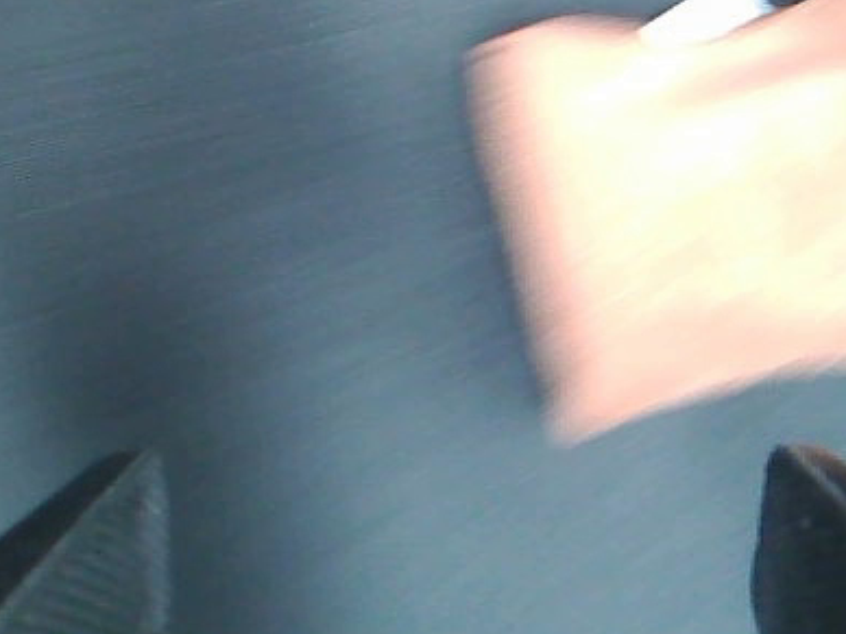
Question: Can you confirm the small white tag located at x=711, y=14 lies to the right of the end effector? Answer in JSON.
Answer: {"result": true}

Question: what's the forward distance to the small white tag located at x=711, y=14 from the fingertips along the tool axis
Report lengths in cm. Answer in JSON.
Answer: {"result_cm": 26.2}

